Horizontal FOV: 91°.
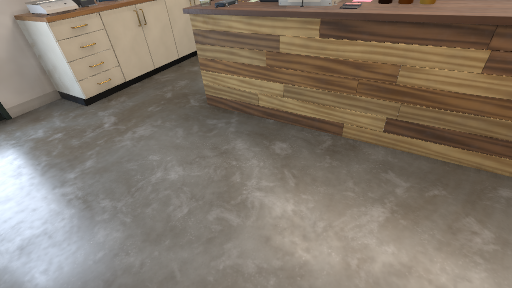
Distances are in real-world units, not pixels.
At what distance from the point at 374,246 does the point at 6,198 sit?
2345mm

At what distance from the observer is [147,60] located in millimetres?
3210

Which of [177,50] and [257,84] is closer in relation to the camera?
[257,84]

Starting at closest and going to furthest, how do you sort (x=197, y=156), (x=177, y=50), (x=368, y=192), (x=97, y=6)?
(x=368, y=192), (x=197, y=156), (x=97, y=6), (x=177, y=50)

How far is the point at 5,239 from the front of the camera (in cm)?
145.4

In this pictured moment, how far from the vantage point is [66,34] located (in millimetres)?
2400

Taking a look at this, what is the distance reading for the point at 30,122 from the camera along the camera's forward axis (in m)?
2.588

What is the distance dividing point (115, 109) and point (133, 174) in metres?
1.208

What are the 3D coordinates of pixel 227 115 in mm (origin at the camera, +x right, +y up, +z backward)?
(-274, 274, -2425)

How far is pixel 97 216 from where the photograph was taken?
154.3 centimetres

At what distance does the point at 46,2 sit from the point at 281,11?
7.438 ft

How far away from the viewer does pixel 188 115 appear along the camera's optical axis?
2478 mm

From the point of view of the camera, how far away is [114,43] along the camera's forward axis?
2803mm

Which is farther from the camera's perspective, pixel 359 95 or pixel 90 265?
pixel 359 95

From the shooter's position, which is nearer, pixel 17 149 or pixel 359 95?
pixel 359 95

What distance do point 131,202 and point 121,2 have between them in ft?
7.691

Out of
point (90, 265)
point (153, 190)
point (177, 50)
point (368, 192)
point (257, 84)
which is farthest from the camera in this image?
point (177, 50)

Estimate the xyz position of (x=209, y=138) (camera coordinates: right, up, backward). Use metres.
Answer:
(-0.393, 0.046, -2.134)

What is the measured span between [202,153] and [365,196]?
119.4 cm

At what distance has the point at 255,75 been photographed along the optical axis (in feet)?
6.969

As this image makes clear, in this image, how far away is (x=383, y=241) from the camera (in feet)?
4.216

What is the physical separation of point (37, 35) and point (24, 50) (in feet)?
1.119

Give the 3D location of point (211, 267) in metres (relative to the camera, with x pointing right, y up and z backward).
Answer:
(-0.218, -0.605, -1.238)
